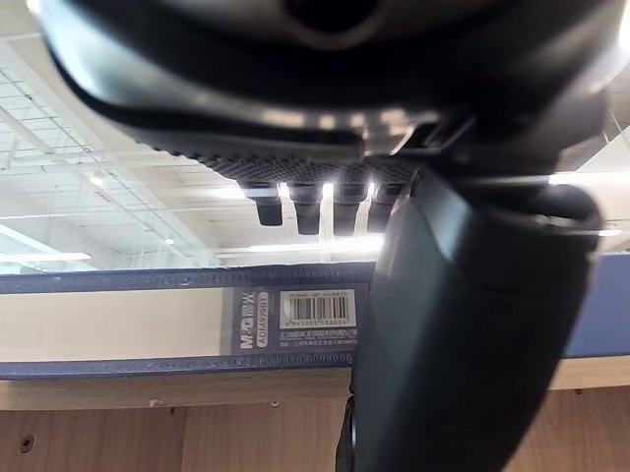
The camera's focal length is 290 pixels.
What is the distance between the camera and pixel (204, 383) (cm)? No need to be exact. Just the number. 14
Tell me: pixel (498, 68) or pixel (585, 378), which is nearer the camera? pixel (498, 68)
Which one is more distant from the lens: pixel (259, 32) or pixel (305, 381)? pixel (305, 381)
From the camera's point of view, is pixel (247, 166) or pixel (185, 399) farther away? pixel (185, 399)
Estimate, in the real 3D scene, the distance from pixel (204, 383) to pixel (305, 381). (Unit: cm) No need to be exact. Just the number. 5
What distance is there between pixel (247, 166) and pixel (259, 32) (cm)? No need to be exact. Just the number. 3
